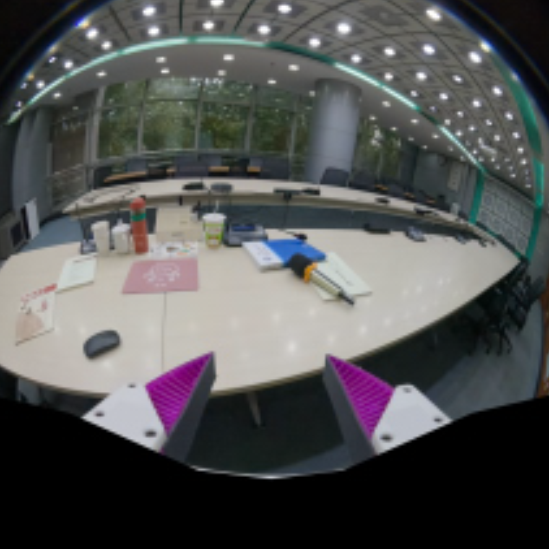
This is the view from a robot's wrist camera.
Operator: Compared with the dark mouse @ (102, 344), is the big pale curved table @ (266, 316) closer to the camera?
Robot: No
Operator: how far apart the pink mat @ (160, 277) and the dark mouse @ (102, 344)
Round it.
Robot: 1 ft
Operator: In the actual world, the big pale curved table @ (266, 316) is how far from the surface at (331, 422)? Round it.
Robot: 3 ft
Operator: I want to know how far the pink mat @ (160, 277) is from the camera. Round it.
Robot: 2 ft
Operator: What's the depth to the surface at (282, 326)? Round it.
Robot: 2 ft
Operator: What is the distance between the camera and the surface at (336, 87)? Round it.
Robot: 10 ft
